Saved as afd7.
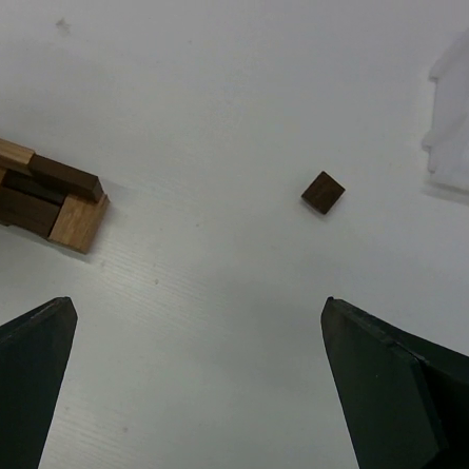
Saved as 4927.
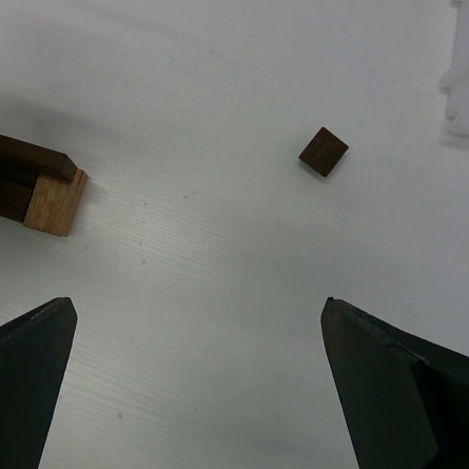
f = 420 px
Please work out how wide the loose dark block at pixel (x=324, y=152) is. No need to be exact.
My estimate is 3 cm.
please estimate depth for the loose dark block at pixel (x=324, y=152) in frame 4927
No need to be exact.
Somewhere near 36 cm.
